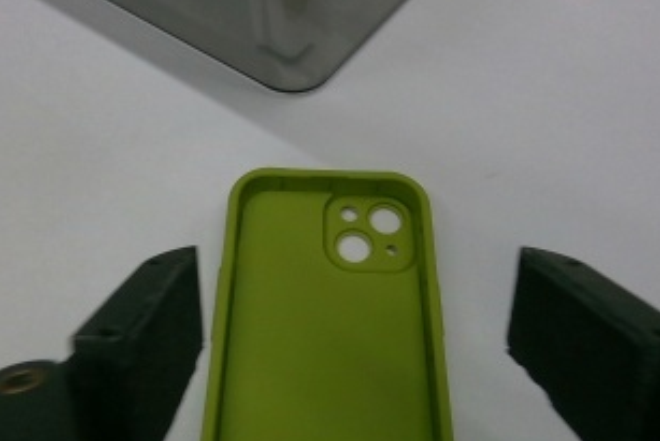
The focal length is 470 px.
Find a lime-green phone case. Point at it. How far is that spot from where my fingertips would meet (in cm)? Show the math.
Where the fingertips would meet: pixel (352, 274), depth ≈ 11.2 cm
Lime-green phone case: pixel (327, 429), depth ≈ 15.0 cm
Ahead = object depth - fingertip depth = 15.0 - 11.2 = 3.8 cm
Right of the fingertips ≈ -0.5 cm
Down from the fingertips ≈ 5.2 cm
Distance = √(ahead² + right² + down²) = √(3.8² + (-0.5)² + 5.2²) = 6.5 cm
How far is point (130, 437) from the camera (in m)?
0.068
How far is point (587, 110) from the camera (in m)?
0.217
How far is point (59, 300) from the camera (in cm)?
16.9
